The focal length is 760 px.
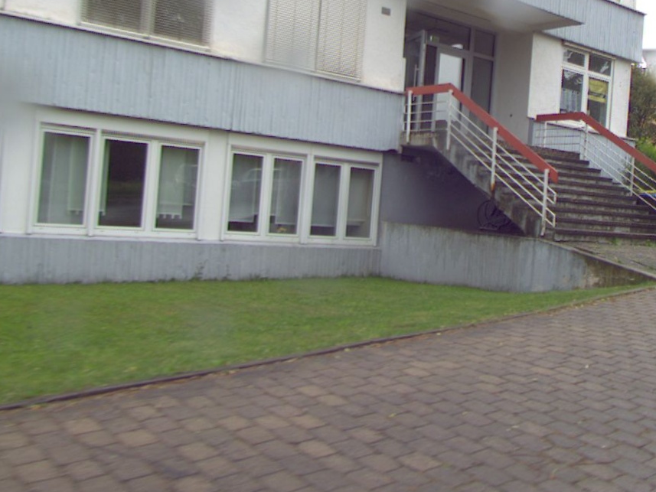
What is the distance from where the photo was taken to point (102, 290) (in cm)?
1044

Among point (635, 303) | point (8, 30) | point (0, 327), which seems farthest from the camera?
point (8, 30)

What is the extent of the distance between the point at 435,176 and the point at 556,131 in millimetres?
3808

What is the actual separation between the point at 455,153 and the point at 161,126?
5254 mm

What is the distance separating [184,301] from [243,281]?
3444 millimetres

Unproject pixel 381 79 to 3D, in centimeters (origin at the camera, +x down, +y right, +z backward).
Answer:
(-320, 107, -1493)

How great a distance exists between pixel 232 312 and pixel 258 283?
3961 millimetres

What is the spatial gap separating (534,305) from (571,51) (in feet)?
46.2

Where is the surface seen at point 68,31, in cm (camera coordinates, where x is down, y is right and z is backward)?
(-308, -385, -1143)

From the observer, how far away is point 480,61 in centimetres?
1884

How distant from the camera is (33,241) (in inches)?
454

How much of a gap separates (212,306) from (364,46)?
24.7 feet

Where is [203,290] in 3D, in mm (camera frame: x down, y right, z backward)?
(593, -1745, -11056)

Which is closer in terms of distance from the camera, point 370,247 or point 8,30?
point 8,30

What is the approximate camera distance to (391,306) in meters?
9.10

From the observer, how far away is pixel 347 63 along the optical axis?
566 inches

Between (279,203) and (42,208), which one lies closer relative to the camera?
(42,208)

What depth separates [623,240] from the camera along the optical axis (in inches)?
503

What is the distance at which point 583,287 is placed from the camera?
997 centimetres

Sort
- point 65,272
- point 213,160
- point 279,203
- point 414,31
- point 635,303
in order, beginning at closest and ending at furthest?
point 635,303 → point 65,272 → point 213,160 → point 279,203 → point 414,31

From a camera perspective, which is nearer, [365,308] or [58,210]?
[365,308]

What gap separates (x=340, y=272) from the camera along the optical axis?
14.7 meters

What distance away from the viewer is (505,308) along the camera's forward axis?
314 inches
